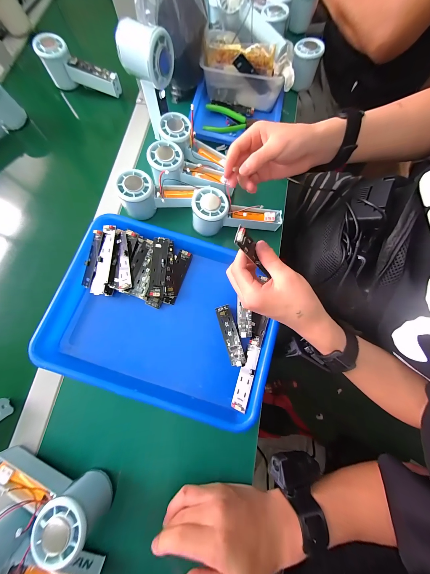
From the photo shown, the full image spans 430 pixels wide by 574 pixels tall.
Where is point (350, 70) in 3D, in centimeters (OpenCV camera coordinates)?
(38.4, -61.3, 55.7)

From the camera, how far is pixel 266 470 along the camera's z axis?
14.49 inches

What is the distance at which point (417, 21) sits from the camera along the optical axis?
38.1cm

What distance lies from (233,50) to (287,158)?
10.03 inches

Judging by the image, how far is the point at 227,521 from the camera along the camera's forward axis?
0.21m

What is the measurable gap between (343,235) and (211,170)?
24.4 centimetres

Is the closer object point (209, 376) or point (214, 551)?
point (214, 551)

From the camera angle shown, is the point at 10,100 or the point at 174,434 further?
the point at 10,100

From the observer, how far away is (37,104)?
586 millimetres

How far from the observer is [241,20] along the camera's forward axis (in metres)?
0.36

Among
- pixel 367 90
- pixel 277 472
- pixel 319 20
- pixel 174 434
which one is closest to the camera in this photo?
pixel 277 472

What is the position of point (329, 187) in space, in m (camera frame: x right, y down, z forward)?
(0.241, -0.210, 0.415)

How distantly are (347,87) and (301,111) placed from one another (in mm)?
130

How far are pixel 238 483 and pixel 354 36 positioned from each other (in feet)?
2.90

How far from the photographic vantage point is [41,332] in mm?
282

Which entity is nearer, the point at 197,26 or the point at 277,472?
the point at 277,472

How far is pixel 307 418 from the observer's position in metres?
0.93

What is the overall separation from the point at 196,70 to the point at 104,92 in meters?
0.21

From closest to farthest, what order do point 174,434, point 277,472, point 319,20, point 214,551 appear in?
point 214,551, point 277,472, point 174,434, point 319,20

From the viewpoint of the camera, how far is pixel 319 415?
94.1 cm

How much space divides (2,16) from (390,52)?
0.85 meters

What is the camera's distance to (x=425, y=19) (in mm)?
380

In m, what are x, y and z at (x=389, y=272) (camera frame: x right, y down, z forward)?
(0.242, -0.021, 0.273)
